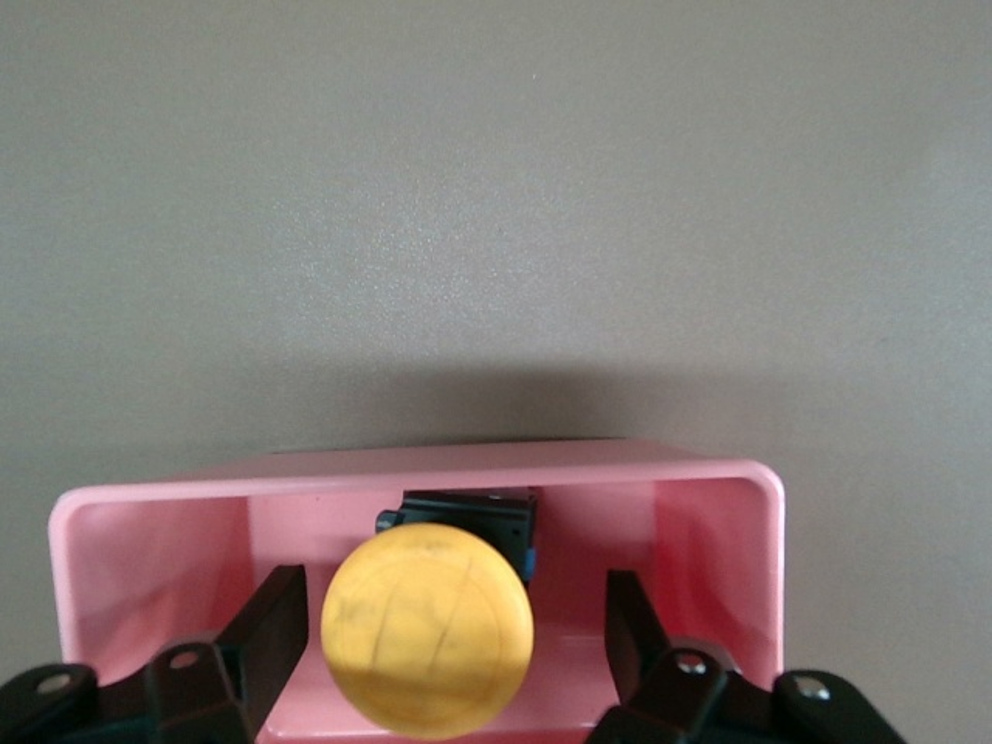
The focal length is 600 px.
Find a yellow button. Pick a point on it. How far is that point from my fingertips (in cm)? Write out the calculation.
Where the fingertips would meet: pixel (460, 592), depth ≈ 16.4 cm
Yellow button: pixel (425, 620), depth ≈ 10.8 cm
Ahead = object depth − fingertip depth = 10.8 − 16.4 = -5.6 cm
Right of the fingertips ≈ -0.3 cm
Down from the fingertips ≈ -1.5 cm
Distance = √(ahead² + right² + down²) = √((-5.6)² + (-0.3)² + (-1.5)²) = 5.8 cm
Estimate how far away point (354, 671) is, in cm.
10.9
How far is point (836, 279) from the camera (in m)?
0.19
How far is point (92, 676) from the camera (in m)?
0.11
